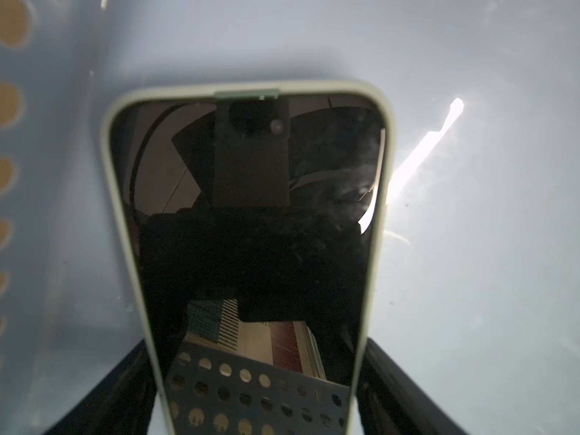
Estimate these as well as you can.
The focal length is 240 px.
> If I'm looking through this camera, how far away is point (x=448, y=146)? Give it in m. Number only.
0.078
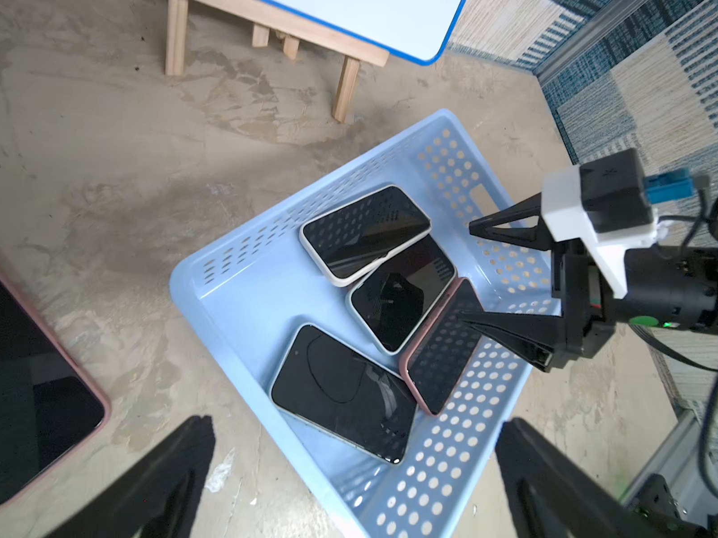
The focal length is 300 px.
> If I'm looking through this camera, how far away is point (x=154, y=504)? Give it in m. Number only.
0.070
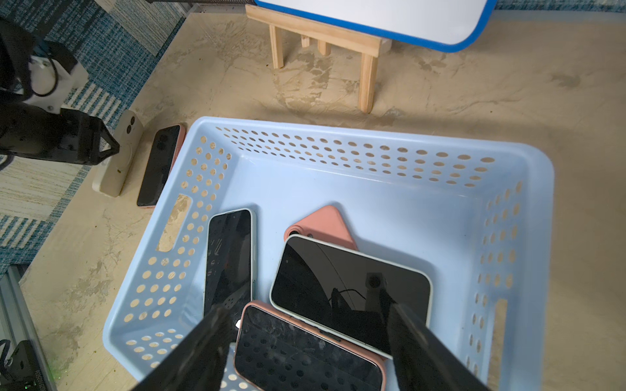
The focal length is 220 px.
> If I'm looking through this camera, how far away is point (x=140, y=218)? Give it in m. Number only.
0.399
